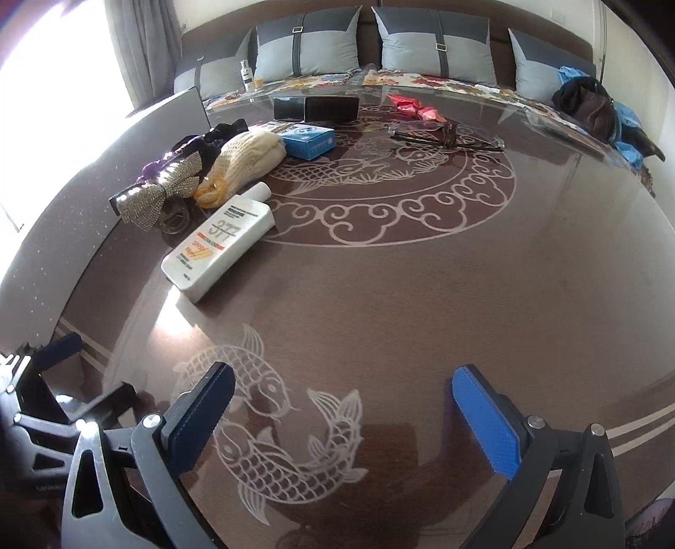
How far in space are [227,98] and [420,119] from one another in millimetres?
1107

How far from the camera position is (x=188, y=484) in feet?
0.291

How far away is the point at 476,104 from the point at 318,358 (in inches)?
20.78

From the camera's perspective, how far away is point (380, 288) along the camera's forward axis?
0.145 metres

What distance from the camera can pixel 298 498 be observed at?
87 mm

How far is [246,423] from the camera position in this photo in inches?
4.29

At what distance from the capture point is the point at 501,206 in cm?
17.8

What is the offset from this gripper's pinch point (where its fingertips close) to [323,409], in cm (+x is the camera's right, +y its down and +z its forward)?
(-0.9, 1.9, -1.8)

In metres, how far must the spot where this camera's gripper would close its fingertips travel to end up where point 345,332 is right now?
0.015

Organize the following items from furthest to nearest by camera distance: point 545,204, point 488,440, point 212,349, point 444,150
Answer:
point 444,150, point 545,204, point 212,349, point 488,440

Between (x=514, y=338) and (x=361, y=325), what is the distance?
0.282 feet

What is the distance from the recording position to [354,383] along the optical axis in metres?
0.117

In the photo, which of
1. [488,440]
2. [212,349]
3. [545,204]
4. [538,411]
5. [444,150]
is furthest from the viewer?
[444,150]

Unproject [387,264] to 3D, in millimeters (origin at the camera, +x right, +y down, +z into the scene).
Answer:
(28, -15, 154)

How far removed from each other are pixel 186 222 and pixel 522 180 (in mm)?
330

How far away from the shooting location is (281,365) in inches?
4.93

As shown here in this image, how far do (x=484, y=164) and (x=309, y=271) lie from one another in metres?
0.214

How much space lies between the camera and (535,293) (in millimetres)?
131

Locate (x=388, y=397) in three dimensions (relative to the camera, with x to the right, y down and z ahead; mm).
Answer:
(22, 50, 111)

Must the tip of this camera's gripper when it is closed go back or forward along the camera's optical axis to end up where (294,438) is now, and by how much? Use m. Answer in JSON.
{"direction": "back", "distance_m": 0.025}

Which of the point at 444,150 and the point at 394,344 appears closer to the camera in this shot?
the point at 394,344

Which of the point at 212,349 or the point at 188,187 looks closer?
the point at 212,349

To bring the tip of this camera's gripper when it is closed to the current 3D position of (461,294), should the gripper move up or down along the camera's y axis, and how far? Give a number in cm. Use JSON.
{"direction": "up", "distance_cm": 3.4}

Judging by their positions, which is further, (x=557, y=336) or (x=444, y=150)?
(x=444, y=150)

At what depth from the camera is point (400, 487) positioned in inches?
3.41

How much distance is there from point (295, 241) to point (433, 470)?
15.7 cm

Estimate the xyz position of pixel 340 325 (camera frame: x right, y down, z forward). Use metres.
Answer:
(0.000, 0.018, 0.135)
